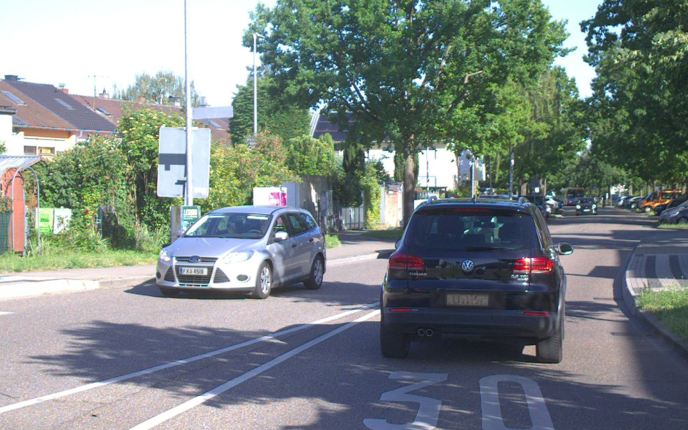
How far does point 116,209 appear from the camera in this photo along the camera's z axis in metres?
36.0

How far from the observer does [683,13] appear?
17585 millimetres

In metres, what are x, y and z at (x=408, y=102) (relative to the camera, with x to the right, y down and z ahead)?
(2.61, -4.51, 60.33)

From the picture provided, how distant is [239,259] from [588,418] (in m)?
13.0

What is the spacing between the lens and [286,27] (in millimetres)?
58355

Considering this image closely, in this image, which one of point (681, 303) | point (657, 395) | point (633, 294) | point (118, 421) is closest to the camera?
point (118, 421)

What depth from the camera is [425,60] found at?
2195 inches

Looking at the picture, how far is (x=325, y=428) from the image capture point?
1007 cm

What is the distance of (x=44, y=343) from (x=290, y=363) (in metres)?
2.93

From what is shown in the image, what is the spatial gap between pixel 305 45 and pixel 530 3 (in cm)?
900

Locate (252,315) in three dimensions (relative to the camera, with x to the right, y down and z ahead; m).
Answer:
(-1.21, 1.33, 19.69)

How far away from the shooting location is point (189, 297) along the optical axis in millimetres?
22763

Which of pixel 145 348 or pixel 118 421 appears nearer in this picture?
pixel 118 421

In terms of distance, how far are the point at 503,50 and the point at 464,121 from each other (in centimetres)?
362

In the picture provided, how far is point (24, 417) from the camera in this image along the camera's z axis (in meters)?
10.3

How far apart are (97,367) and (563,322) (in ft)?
14.3

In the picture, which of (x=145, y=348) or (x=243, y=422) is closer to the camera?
(x=243, y=422)

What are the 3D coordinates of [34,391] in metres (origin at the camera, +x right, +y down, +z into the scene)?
(-2.44, 1.38, 11.66)

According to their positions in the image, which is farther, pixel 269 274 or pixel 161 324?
pixel 269 274

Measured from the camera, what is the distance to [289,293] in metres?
24.1

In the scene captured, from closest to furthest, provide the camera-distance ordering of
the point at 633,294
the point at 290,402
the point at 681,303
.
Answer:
the point at 290,402 → the point at 681,303 → the point at 633,294

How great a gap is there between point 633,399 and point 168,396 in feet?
12.3

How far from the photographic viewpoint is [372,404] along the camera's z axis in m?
11.4
